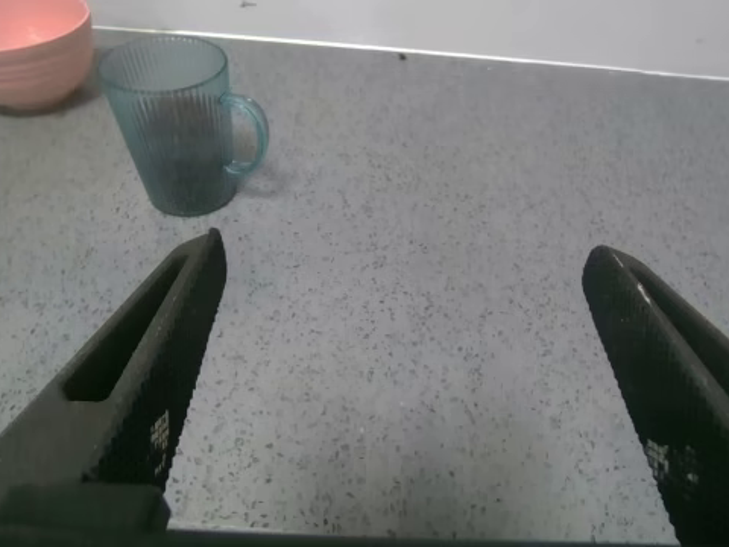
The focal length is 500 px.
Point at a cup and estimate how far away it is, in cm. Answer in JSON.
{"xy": [179, 129], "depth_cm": 32.9}
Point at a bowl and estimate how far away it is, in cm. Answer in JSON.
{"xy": [2, 55], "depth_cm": 40.5}
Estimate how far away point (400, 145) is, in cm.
47.3
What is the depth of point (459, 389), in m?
0.296
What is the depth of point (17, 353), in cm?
29.7
